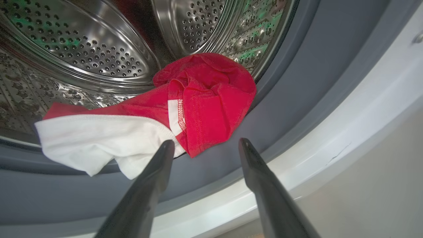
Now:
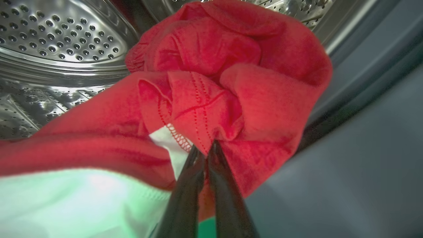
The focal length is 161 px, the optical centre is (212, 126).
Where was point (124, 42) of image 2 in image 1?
[147, 66]
